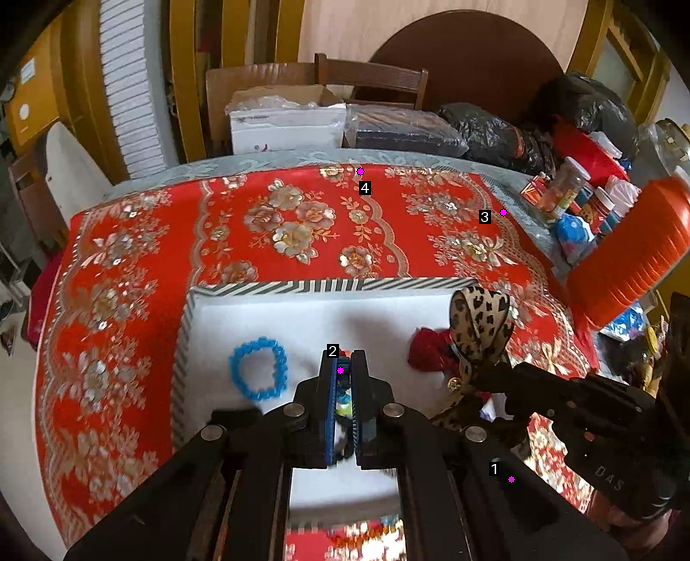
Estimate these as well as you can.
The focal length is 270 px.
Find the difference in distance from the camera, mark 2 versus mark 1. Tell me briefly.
The difference in camera distance, mark 2 minus mark 1, is 7.3 centimetres.

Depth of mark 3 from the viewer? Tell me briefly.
Seen from the camera, mark 3 lies at a depth of 46.4 centimetres.

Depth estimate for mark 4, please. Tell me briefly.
The estimated depth of mark 4 from the camera is 44.3 centimetres.

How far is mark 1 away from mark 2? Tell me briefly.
The segment joining mark 1 and mark 2 has a length of 8.6 centimetres.

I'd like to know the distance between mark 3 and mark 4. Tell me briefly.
In the real scene, mark 3 and mark 4 are separated by 30.6 centimetres, point to point.

